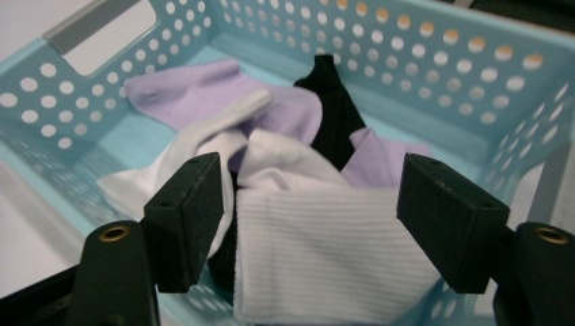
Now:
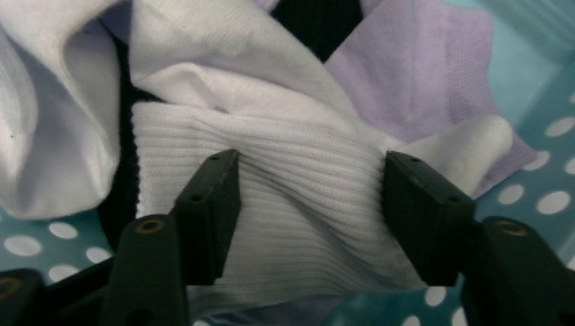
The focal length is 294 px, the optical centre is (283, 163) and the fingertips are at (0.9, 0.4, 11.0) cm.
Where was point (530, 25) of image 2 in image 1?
[456, 148]
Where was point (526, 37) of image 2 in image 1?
[456, 154]
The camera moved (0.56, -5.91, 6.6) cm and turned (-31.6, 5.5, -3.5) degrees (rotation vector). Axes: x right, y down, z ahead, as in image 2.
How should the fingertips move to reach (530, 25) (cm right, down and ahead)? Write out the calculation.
In image 1: (456, 148)
Lens distortion: small
Without the rotation = (456, 148) rotated by (31.6, -5.5, 3.5) degrees = (454, -20)
Shift in x = 454 − 530 = -76 px
Pixels from centre = 454 − 283 = 171 px
Depth = (focal length × move right − pixels from centre × move ahead) ÷ shift = (294 × 0.56 − 171 × 6.6) ÷ (-76) = (164.64 − 1128.6) ÷ (-76) = -963.96 ÷ (-76) = 12.7 cm
Right of the camera = (x − centre x) × depth ÷ focal length = (530 − 283) × 12.7 ÷ 294 = 10.7 cm
Down from the camera = (y − centre y) × depth ÷ focal length = (25 − 163) × 12.7 ÷ 294 = -6.0 cm
From the fingertips = (right, down, depth) − fingertips = (10.7, -6.0, 12.7) − (0.9, 0.4, 11.0) = (9.8, -6.4, 1.7) cm
Would the fingertips close on that exact spot? no
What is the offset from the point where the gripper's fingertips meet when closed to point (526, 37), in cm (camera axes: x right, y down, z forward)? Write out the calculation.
In image 1: (456, 154)
Lens distortion: small
Without the rotation = (456, 154) rotated by (31.6, -5.5, 3.5) degrees = (451, -12)
Shift in x = 451 − 526 = -75 px
Pixels from centre = 451 − 283 = 168 px
Depth = (focal length × move right − pixels from centre × move ahead) ÷ shift = (294 × 0.56 − 168 × 6.6) ÷ (-75) = (164.64 − 1108.8) ÷ (-75) = -944.16 ÷ (-75) = 12.6 cm
Right of the camera ≈ 10.6 cm
Down from the camera ≈ -5.5 cm
From the fingertips = (right, down, depth) − fingertips = (10.6, -5.5, 12.6) − (0.9, 0.4, 11.0) = (9.7, -5.9, 1.6) cm
Would the fingertips close on that exact spot? no
